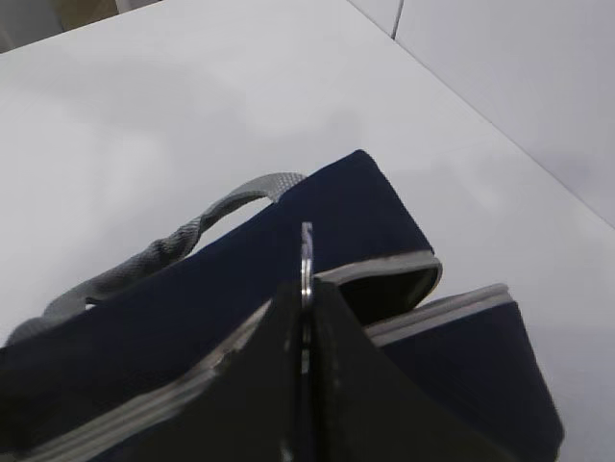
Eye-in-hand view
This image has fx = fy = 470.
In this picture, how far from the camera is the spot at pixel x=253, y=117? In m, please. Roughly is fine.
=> roughly 0.52 m
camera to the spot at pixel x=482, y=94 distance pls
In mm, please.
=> roughly 513 mm
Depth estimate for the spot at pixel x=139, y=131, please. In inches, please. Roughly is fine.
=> roughly 19 in
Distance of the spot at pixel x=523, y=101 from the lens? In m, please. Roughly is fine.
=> roughly 0.47 m
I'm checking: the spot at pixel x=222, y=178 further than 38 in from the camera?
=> nope
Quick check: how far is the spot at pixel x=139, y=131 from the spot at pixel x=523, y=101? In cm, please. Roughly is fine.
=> roughly 39 cm
